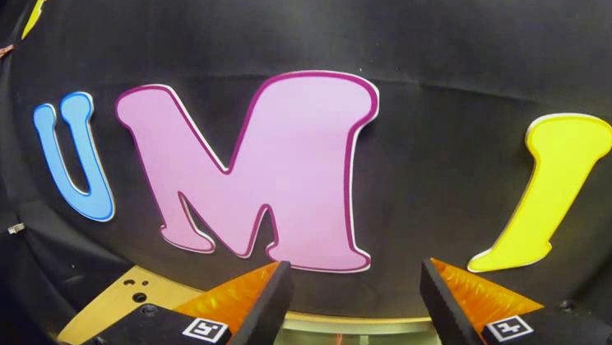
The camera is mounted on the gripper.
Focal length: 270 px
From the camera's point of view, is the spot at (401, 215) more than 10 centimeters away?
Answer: Yes.
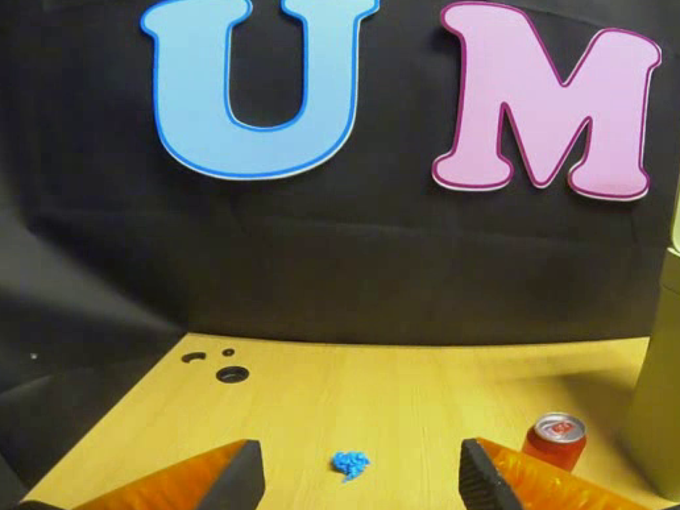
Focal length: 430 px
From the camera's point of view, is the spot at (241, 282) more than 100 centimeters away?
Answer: No.
